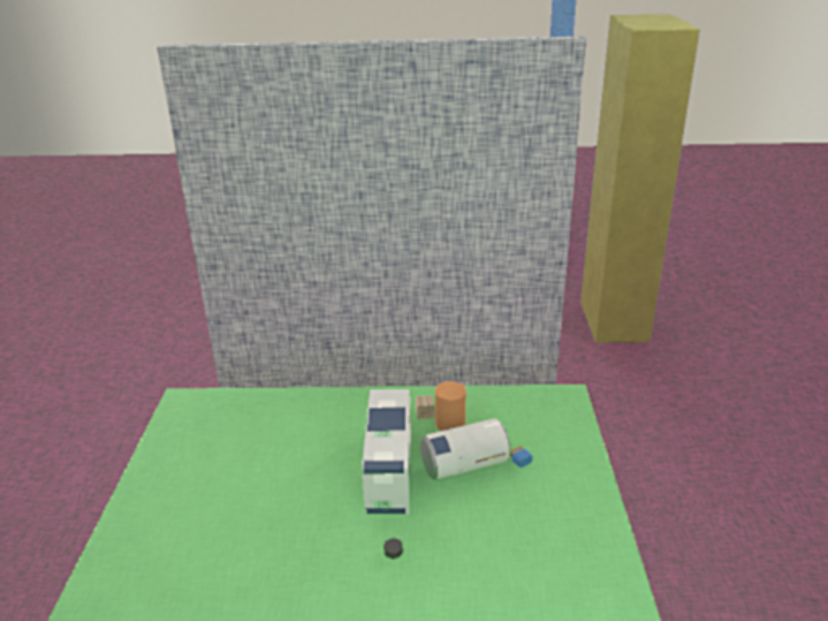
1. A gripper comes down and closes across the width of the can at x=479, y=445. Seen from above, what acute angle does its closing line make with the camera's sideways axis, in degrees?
71
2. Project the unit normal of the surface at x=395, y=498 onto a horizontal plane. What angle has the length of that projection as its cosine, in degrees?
0
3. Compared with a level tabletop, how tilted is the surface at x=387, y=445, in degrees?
0
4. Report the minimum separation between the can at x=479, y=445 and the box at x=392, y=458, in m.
0.017
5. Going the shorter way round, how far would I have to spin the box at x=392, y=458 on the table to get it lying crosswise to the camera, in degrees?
89
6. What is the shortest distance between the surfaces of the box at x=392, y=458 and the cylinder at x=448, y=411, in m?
0.043
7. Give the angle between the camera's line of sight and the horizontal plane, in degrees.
30
